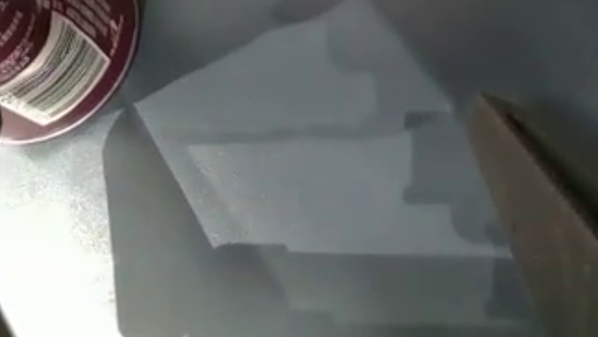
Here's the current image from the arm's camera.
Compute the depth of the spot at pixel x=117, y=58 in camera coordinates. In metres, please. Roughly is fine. About 0.16 m.
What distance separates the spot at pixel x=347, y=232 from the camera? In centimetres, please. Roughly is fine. About 17 cm.
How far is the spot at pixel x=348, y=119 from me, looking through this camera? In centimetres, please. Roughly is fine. About 17 cm.
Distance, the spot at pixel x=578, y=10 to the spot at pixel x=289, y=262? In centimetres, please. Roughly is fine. About 10 cm.
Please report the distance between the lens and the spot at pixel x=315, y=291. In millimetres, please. About 163 mm.
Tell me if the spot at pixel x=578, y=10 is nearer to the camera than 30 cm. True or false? True.
